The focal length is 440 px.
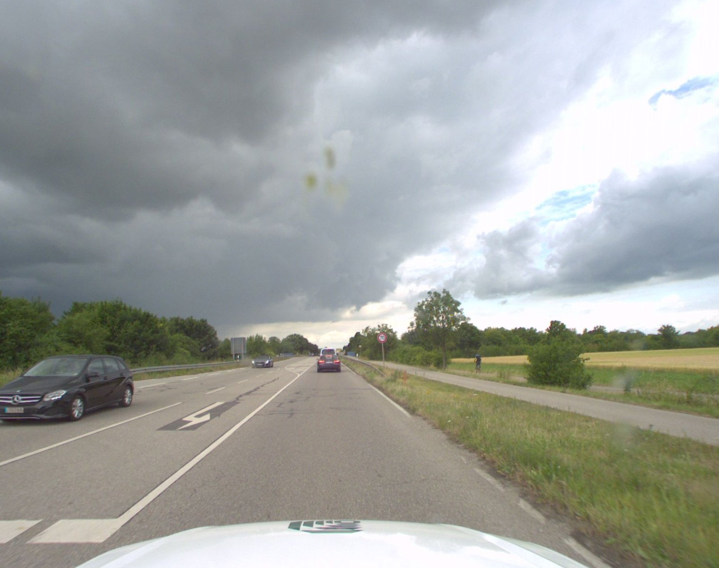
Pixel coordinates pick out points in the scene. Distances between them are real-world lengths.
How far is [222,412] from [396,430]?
4.95 metres

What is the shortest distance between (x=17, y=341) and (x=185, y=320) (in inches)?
1780

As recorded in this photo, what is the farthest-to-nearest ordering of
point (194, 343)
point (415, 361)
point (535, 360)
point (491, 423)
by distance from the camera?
point (194, 343) → point (415, 361) → point (535, 360) → point (491, 423)

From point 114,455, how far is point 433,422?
5923 millimetres

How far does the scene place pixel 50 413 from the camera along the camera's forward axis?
9.29 m

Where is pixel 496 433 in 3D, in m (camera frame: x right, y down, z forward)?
(2.08, 2.27, 6.75)

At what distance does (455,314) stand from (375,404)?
25015mm

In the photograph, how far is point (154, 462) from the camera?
18.7 ft

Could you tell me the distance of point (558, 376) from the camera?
1917 cm

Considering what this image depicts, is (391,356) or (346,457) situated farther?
(391,356)

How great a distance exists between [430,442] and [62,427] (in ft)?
25.2

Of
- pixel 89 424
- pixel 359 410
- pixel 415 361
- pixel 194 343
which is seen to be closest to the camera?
pixel 89 424

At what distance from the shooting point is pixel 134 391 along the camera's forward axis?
12.5 m

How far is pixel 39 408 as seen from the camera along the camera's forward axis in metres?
9.32

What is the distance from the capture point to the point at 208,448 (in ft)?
21.7

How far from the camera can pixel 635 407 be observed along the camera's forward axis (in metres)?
11.7

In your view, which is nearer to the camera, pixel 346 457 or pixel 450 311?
pixel 346 457

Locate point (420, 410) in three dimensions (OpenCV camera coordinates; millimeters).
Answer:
(1411, 2983, 10373)

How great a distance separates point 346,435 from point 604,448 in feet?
13.1

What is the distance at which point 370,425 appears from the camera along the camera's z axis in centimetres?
897

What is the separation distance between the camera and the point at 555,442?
614 cm

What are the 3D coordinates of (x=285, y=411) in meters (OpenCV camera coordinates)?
(-2.00, 3.30, 11.18)

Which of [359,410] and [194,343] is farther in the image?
[194,343]
